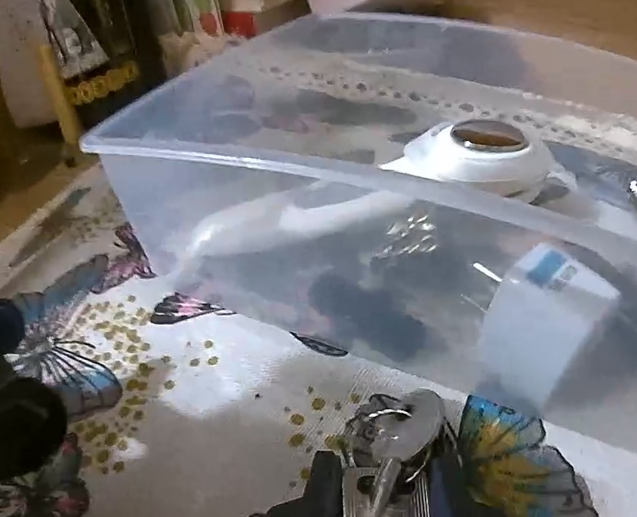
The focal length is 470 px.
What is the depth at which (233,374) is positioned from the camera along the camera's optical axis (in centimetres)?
15.3

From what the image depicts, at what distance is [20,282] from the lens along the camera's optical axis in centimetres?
21.0

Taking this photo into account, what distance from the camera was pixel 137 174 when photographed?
0.466ft

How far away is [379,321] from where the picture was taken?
13.2cm

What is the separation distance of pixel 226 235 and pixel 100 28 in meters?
0.223

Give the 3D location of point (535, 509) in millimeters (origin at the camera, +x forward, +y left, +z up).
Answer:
(102, -58, -66)

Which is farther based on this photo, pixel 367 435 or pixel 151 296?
pixel 151 296

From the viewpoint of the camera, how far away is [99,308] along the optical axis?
186 mm

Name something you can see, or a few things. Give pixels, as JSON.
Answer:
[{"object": "clear plastic box", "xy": [620, 399]}]

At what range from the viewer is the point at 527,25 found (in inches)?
11.36

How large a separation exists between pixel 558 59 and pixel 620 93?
3.6 cm

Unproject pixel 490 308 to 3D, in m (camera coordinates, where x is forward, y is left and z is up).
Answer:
(0.105, -0.041, -0.011)

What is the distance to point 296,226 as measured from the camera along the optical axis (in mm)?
121

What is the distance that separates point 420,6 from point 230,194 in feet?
0.809

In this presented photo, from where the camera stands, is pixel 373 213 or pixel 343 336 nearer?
pixel 373 213

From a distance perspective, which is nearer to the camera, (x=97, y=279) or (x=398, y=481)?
(x=398, y=481)

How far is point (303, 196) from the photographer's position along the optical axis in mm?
112

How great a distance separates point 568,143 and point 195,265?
0.704 ft
